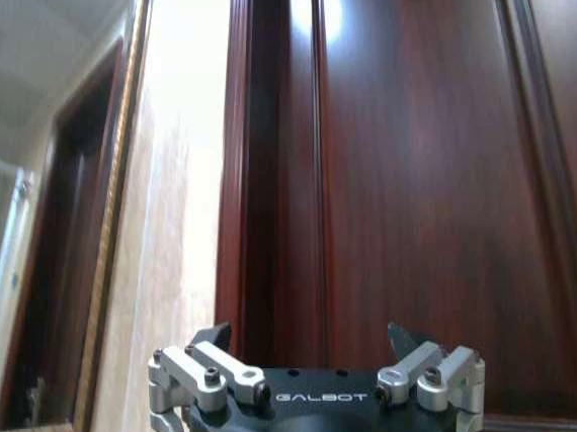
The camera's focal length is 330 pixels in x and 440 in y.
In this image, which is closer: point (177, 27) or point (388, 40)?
point (388, 40)
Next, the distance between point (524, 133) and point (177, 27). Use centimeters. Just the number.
107.4
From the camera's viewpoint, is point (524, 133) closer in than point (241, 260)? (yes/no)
yes
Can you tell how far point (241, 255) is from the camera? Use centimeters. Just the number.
70.9
